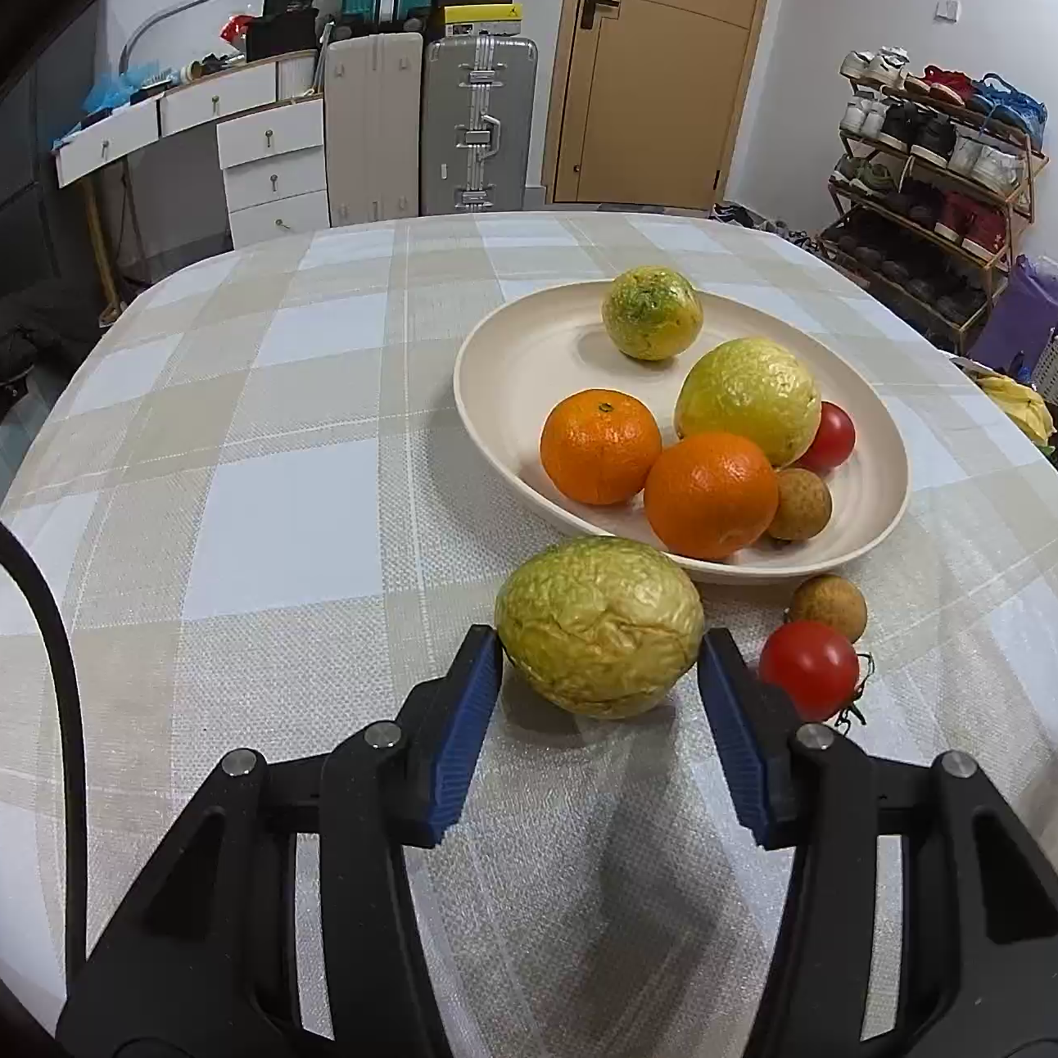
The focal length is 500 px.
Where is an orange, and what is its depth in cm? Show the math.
Pixel: (600, 445)
Edge pixels: (571, 499), (624, 393)
Size in pixels = sqrt((624 - 571)**2 + (499 - 393)**2) = 119 px
Actual size ~ 4.8 cm
Depth = focal length * actual size / size in pixels = 500 * 4.8 / 119 = 20.2 cm
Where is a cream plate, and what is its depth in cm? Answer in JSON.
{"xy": [540, 350], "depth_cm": 28.4}
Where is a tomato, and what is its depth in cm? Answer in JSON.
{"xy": [809, 660], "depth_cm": 14.5}
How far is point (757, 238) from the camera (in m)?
0.563
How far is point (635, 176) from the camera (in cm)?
236.9
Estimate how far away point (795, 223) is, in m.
2.239
